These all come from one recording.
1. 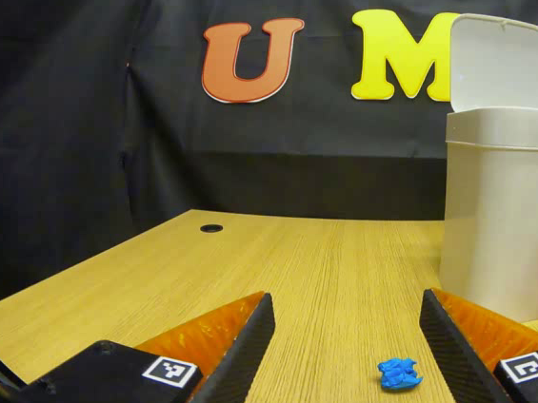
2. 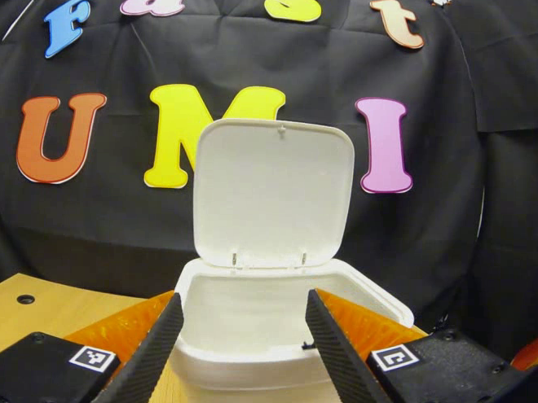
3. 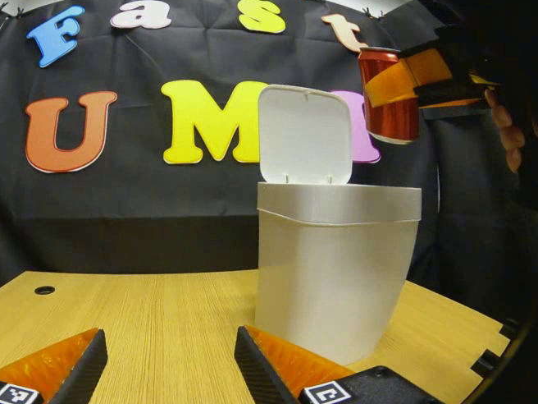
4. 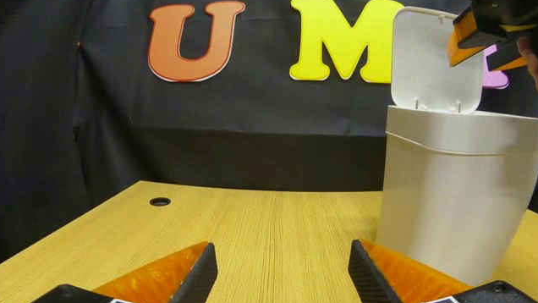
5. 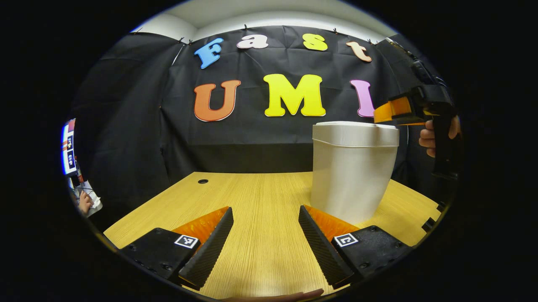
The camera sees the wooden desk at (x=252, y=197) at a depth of 0.441 m.
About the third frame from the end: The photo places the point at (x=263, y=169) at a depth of 0.410 m.
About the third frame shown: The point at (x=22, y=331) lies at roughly 0.228 m from the camera.
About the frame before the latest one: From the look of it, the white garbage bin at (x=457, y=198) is 0.223 m from the camera.
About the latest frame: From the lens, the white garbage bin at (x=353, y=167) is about 0.215 m away.
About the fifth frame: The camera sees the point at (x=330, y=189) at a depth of 0.242 m.
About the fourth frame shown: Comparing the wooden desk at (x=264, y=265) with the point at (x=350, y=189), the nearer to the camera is the wooden desk at (x=264, y=265).
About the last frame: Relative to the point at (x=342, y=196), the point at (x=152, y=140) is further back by 0.345 m.
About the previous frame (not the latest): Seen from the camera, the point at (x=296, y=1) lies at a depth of 0.641 m.
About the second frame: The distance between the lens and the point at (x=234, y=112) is 0.584 m.
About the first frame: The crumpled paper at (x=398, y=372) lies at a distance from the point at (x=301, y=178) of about 0.575 m.
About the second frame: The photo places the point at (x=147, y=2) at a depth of 0.487 m.
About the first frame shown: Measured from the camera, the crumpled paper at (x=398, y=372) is 0.209 m away.
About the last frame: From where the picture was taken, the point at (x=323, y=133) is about 0.266 m away.
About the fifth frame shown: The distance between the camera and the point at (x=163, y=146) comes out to 0.642 m.
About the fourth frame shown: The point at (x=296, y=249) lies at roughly 0.423 m from the camera.
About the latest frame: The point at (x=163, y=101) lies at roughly 0.592 m from the camera.
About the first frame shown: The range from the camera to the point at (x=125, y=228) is 0.864 m.
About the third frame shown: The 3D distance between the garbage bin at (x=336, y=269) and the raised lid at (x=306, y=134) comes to 0.261 m.
